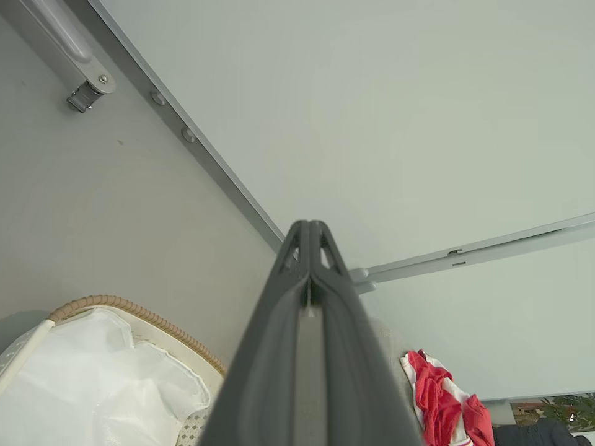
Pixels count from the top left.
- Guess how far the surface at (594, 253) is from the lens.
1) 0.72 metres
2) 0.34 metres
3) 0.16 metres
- 1) 0.72 metres
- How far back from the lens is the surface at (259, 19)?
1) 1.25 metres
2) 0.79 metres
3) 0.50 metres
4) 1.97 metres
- 3) 0.50 metres
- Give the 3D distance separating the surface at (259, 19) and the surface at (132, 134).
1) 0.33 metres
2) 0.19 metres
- 1) 0.33 metres
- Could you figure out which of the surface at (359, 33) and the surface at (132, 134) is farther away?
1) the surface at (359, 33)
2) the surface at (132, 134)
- 2) the surface at (132, 134)
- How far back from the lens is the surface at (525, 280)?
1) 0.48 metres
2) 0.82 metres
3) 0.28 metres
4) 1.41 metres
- 2) 0.82 metres
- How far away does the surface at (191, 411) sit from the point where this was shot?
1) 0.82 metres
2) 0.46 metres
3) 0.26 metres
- 2) 0.46 metres
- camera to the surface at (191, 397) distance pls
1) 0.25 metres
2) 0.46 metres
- 2) 0.46 metres
